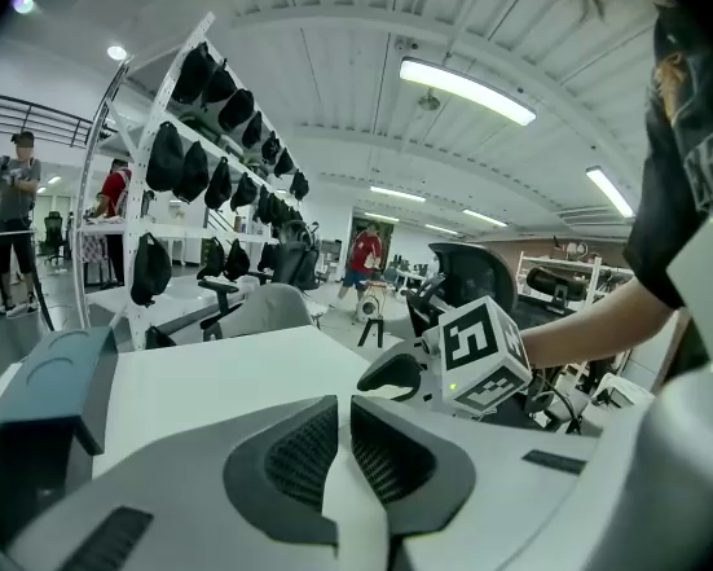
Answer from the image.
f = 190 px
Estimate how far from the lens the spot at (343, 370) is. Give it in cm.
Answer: 40.6 cm
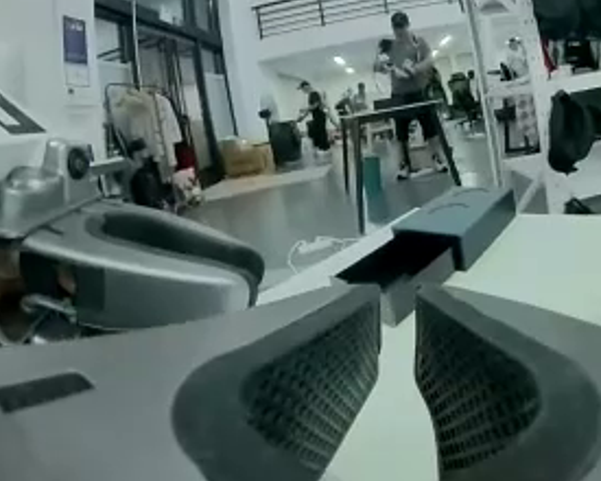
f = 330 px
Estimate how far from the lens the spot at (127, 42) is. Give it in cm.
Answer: 395.7 cm
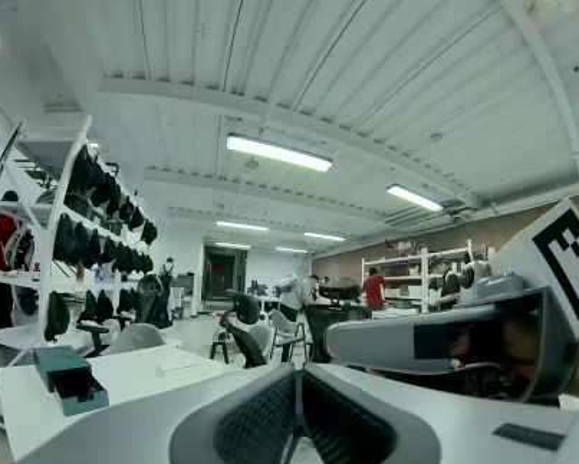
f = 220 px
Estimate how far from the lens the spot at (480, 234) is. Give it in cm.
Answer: 329.2 cm
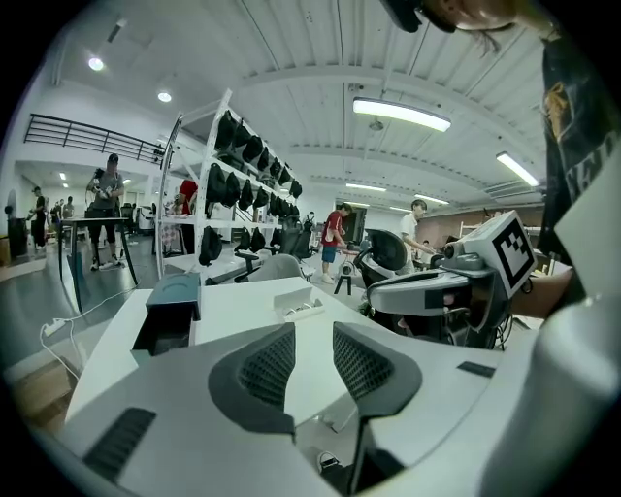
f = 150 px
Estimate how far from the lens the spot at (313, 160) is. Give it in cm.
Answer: 365.0 cm
